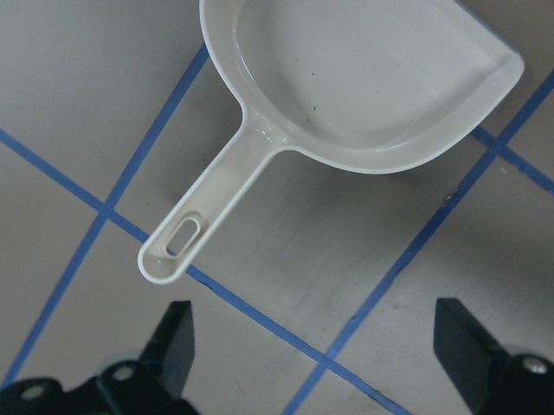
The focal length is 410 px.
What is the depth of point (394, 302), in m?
0.355
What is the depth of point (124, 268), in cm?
36.9
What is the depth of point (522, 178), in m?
0.330
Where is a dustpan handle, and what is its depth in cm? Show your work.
Location: (228, 177)
Edges: (146, 278), (265, 131)
Size in pixels = √((265 - 146)² + (278 - 131)²) = 189 px
True size ≈ 12.7 cm
Distance from the camera = focal length × true size / size in pixels = 410 × 12.7 / 189 = 27.6 cm
